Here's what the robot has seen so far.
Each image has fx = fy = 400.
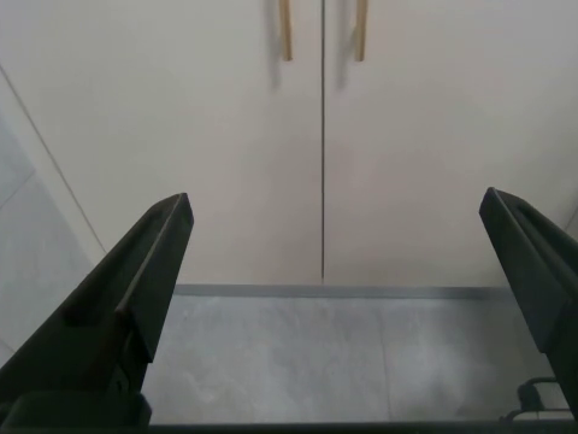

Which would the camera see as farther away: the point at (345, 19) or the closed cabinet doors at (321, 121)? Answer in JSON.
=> {"answer": "closed cabinet doors at (321, 121)"}
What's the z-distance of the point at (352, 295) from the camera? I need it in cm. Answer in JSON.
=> {"answer_cm": 83.1}
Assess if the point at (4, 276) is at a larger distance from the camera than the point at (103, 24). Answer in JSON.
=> {"answer": true}
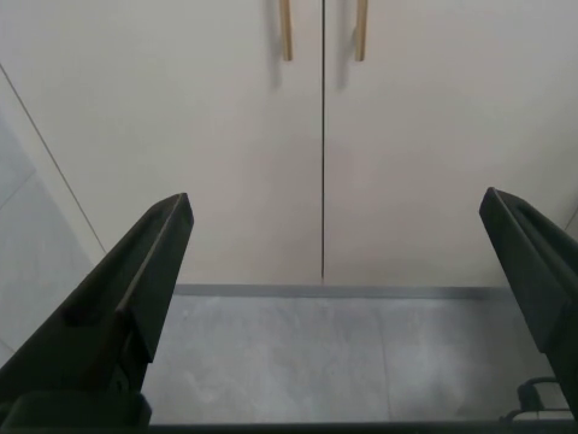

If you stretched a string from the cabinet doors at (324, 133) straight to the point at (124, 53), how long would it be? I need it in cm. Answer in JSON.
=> {"answer_cm": 26.5}
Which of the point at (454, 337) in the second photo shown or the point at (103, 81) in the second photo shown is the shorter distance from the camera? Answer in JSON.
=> {"answer": "point at (103, 81) in the second photo shown"}
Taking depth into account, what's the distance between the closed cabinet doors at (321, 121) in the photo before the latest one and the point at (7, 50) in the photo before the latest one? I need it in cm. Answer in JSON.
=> {"answer_cm": 39.6}
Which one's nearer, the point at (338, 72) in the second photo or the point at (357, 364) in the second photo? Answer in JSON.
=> {"answer": "point at (338, 72) in the second photo"}
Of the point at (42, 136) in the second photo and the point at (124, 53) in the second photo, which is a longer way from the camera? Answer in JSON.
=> {"answer": "point at (42, 136) in the second photo"}
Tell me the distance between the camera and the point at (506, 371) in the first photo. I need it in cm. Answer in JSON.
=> {"answer_cm": 71.3}
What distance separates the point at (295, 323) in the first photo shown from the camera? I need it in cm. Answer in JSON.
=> {"answer_cm": 81.3}
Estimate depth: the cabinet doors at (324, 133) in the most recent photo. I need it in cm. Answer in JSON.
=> {"answer_cm": 52.6}
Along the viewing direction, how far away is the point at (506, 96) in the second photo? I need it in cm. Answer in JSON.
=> {"answer_cm": 46.4}
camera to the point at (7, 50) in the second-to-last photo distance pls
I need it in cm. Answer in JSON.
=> {"answer_cm": 48.5}
